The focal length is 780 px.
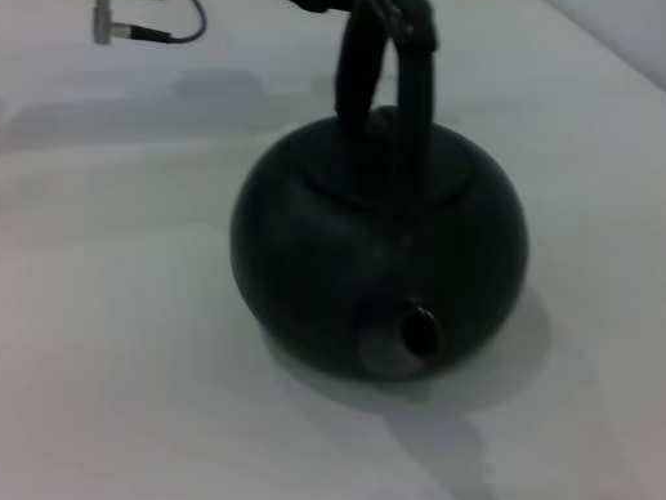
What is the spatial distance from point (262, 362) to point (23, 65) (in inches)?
13.11

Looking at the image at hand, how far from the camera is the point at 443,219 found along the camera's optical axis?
0.958ft

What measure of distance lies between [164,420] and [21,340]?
81 mm

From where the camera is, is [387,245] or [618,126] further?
[618,126]

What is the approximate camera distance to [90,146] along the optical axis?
1.570 ft

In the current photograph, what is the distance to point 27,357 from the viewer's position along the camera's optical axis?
345mm

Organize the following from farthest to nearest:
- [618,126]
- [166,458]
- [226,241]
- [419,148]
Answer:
[618,126] → [226,241] → [166,458] → [419,148]

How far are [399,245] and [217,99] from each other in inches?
11.26

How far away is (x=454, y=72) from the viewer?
1.898 ft

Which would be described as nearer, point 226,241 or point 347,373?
point 347,373

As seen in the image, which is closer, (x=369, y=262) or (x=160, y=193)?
(x=369, y=262)

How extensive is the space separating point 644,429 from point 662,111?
0.293 m

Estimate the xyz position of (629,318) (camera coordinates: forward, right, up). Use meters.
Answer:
(0.376, 0.143, -0.033)

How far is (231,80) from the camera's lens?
1.817 feet

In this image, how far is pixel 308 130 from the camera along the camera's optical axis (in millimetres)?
337

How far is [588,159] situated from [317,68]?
20.7 centimetres

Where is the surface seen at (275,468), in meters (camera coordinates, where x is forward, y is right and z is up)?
(0.305, -0.022, -0.084)

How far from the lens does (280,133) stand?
500 mm

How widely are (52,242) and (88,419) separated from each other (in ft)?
0.395

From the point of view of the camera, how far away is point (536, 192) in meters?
0.457

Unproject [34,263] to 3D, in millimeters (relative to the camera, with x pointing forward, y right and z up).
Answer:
(392, -147, -7)

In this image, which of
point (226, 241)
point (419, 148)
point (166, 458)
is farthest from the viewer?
point (226, 241)

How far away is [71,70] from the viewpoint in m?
0.554
